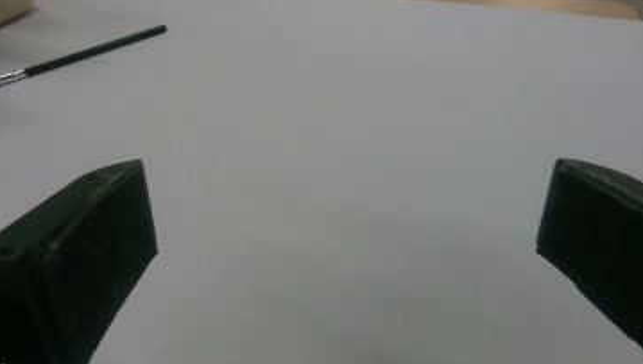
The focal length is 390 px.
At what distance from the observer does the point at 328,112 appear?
0.809 ft

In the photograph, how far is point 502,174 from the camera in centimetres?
19.9

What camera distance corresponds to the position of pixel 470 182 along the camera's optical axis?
0.197 m

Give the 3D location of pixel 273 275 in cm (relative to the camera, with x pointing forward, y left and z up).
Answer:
(16.6, 2.1, -4.0)

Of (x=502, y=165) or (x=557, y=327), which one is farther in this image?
(x=502, y=165)

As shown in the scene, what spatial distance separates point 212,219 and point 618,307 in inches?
6.26

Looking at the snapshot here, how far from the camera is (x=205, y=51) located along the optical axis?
0.313 meters

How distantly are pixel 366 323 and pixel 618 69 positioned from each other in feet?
0.833

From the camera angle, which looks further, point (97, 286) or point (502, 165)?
point (502, 165)

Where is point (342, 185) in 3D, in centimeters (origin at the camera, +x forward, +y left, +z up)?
(20.1, -1.1, -0.2)

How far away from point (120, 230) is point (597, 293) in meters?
0.096

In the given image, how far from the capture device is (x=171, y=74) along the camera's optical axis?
289 millimetres

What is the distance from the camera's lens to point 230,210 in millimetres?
193

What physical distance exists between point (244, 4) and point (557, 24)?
280 mm

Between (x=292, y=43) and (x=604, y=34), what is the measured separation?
0.795 feet

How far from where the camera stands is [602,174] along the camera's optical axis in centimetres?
7.8

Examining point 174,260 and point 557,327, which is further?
point 174,260

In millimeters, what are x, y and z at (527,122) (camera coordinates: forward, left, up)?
(228, -120, 35)

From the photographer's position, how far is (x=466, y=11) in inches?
13.52

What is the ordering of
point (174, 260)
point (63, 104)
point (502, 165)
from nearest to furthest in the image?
point (174, 260) → point (502, 165) → point (63, 104)

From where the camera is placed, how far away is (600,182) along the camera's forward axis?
76mm

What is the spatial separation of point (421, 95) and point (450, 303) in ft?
0.480

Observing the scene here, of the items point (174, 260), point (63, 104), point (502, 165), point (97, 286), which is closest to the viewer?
point (97, 286)
